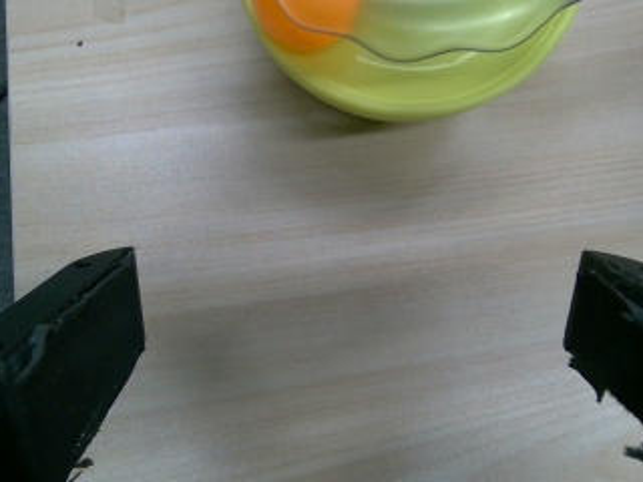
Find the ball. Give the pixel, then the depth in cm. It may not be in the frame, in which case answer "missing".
x=306, y=21, 9 centimeters

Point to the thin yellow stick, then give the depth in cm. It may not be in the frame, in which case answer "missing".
missing

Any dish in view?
yes

